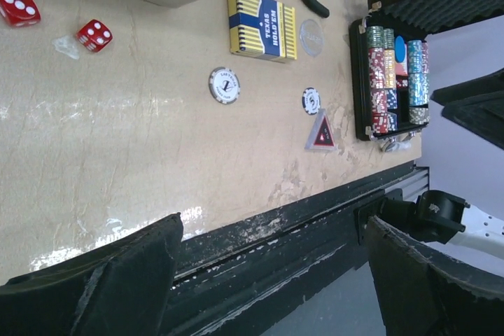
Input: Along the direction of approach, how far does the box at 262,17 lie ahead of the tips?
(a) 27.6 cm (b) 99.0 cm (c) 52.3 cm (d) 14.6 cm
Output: a
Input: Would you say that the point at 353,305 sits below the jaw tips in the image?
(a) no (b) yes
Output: b
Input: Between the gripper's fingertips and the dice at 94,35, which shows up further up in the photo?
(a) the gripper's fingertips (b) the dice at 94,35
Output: b
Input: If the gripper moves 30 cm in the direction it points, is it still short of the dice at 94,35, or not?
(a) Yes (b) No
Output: b
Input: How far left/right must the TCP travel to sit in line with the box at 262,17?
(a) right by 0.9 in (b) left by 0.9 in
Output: b
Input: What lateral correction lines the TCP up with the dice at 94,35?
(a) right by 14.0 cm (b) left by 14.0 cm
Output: b
